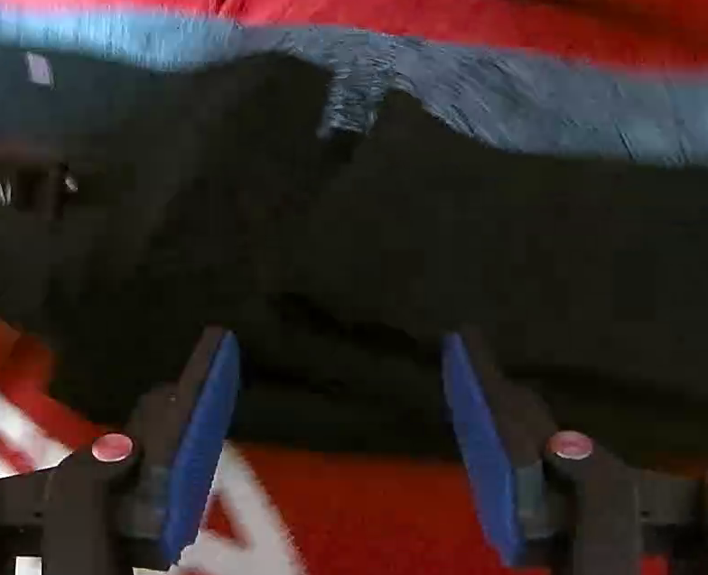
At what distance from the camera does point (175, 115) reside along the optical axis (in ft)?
0.798

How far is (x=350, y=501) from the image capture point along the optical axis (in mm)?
188

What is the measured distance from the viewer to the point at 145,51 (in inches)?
11.04

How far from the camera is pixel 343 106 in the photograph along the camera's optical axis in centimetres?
22.5

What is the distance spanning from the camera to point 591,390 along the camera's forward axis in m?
0.169

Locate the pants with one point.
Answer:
(534,236)

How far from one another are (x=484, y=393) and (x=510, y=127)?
5.60 inches

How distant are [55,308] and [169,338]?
0.191ft

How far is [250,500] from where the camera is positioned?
19.0 centimetres

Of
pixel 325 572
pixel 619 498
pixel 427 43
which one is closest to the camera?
pixel 619 498

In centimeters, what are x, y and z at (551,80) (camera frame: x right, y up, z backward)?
(8.7, 8.7, -21.9)

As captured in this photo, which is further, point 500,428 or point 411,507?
point 411,507

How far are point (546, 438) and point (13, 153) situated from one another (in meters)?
0.180

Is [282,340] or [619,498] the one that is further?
[282,340]

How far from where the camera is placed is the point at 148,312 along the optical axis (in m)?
0.200

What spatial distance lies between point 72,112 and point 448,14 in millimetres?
220

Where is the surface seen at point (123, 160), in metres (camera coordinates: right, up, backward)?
(-0.107, 0.056, -0.237)

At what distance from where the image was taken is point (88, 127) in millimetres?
258
